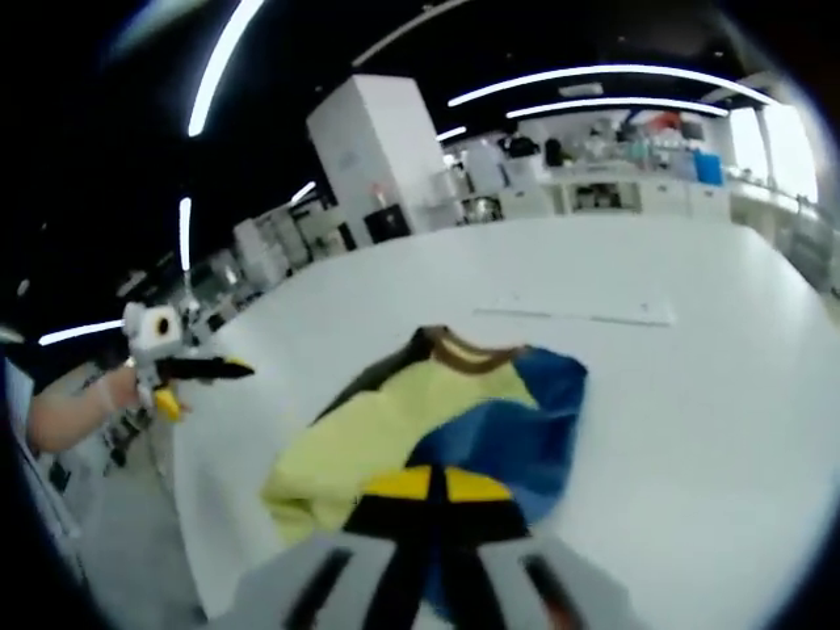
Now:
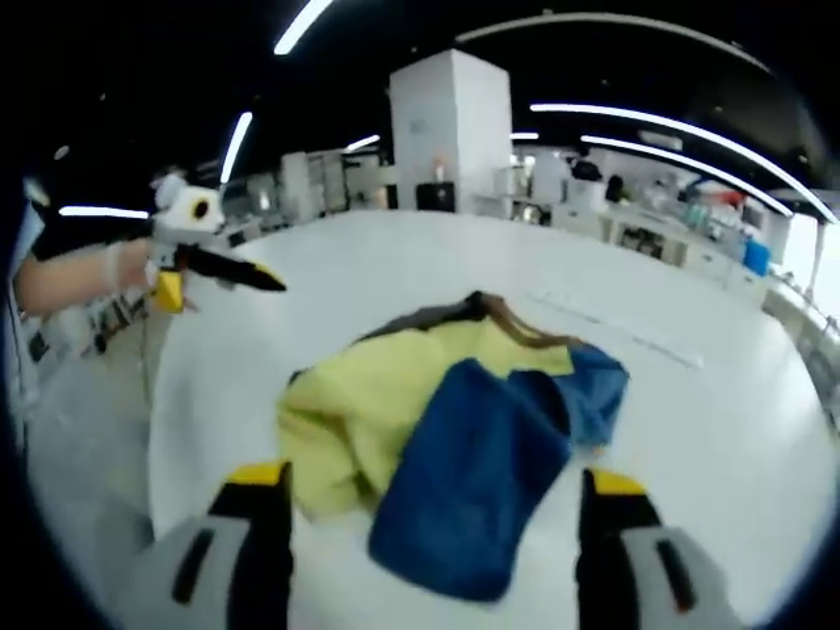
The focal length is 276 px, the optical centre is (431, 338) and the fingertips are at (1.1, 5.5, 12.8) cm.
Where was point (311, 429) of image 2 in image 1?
[295, 513]
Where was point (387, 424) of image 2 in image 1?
[347, 497]
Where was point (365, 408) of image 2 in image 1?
[328, 486]
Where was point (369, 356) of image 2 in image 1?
[325, 435]
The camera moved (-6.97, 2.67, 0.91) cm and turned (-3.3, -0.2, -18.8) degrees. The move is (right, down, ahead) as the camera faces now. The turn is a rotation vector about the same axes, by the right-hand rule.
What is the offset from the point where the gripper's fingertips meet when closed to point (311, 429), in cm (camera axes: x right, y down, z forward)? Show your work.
Same point in image 1: (295, 513)
Lens distortion: too large to triangulate
Depth by eye: about 17.9 cm
Right of the camera: about -8.7 cm
Down from the camera: about 6.6 cm
Offset = (right, down, depth) - fingertips = (-8.7, 6.6, 17.9) - (1.1, 5.5, 12.8) = (-9.8, 1.1, 5.1) cm
Between the fingers? no
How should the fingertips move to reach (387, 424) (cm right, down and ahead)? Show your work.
Same point in image 1: (347, 497)
Lens distortion: too large to triangulate
Depth by eye: about 17.4 cm
Right of the camera: about -2.8 cm
Down from the camera: about 5.7 cm
Offset = (right, down, depth) - fingertips = (-2.8, 5.7, 17.4) - (1.1, 5.5, 12.8) = (-3.9, 0.2, 4.6) cm
Between the fingers? no
